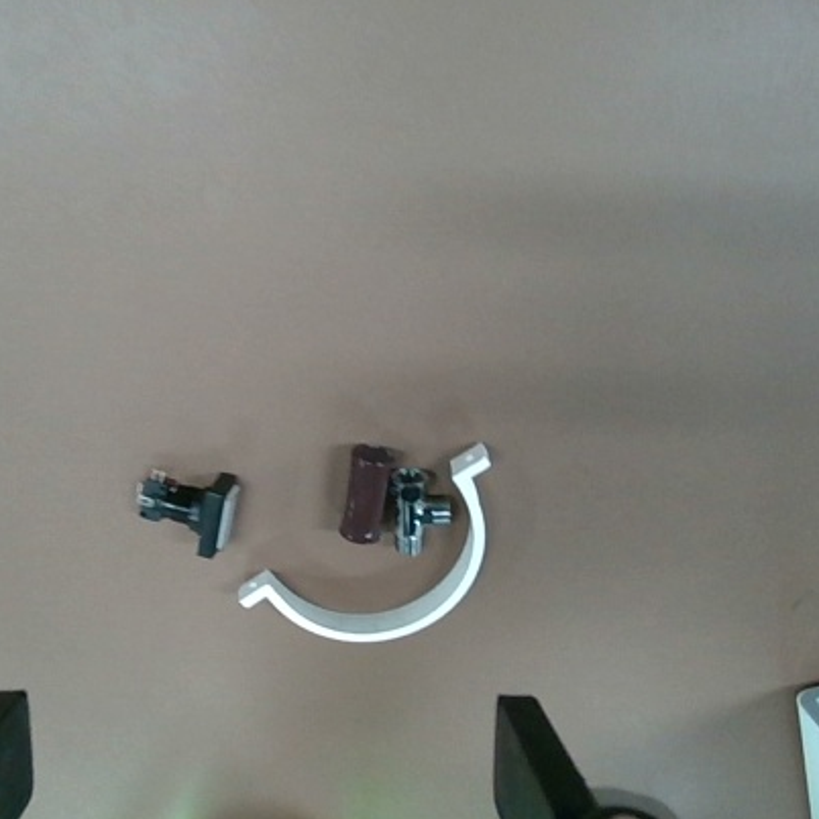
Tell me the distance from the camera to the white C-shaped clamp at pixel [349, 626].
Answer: 57 cm
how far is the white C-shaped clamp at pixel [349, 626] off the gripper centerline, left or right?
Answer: 4 cm right
